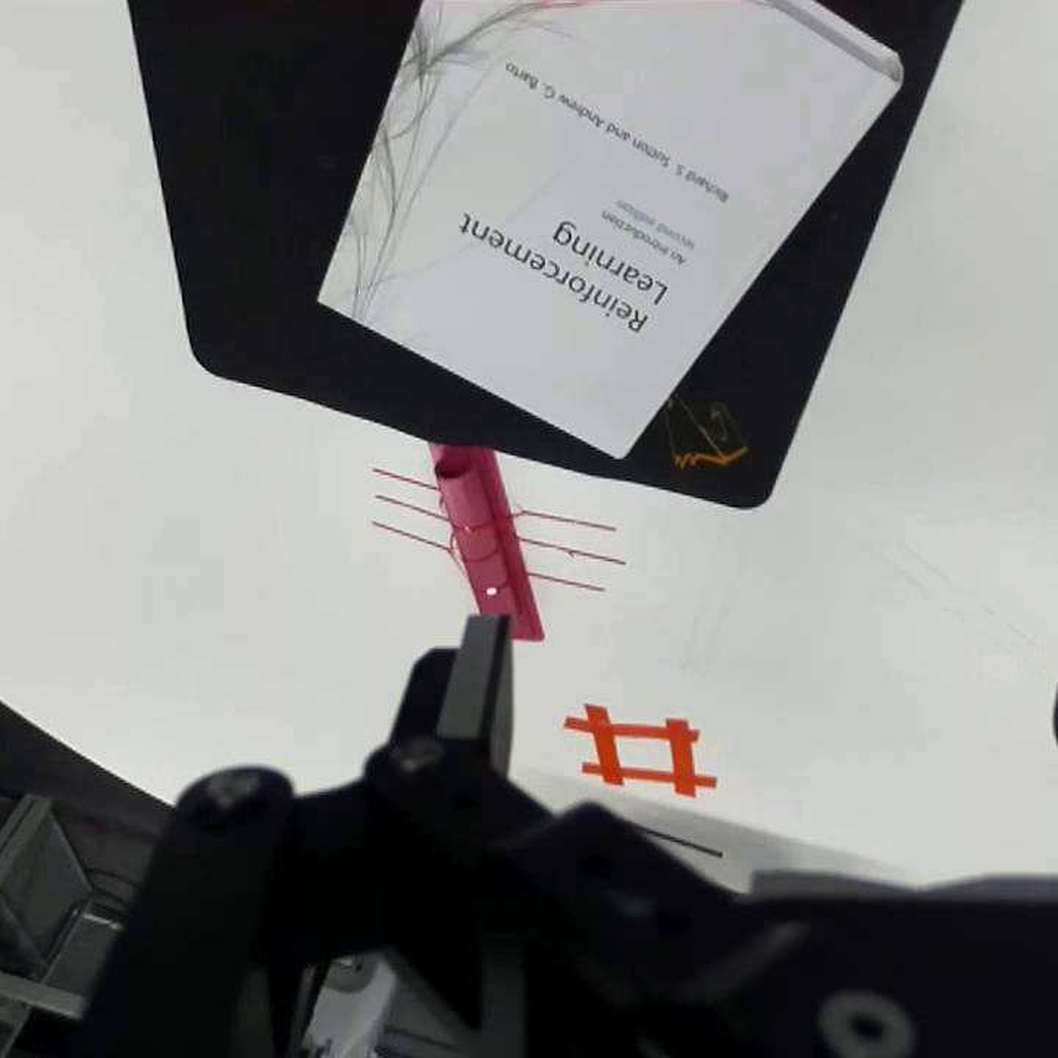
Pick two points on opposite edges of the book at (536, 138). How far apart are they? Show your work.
Real size ≈ 18.5 cm
Endpoints: (398, 66), (767, 258)
Size in the image = sqrt((767 - 398)^2 + (258 - 66)^2) = 416 px
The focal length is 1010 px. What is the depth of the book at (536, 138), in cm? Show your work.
Depth = focal length * real size / size in the image = 1010 * 18.5 / 416 = 44.9 cm
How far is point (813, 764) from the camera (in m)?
0.820
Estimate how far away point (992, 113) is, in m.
0.436
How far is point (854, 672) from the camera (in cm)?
72.7
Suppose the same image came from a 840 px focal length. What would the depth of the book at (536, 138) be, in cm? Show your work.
Depth = focal length * real size / size in the image = 840 * 18.5 / 416 = 37.4 cm
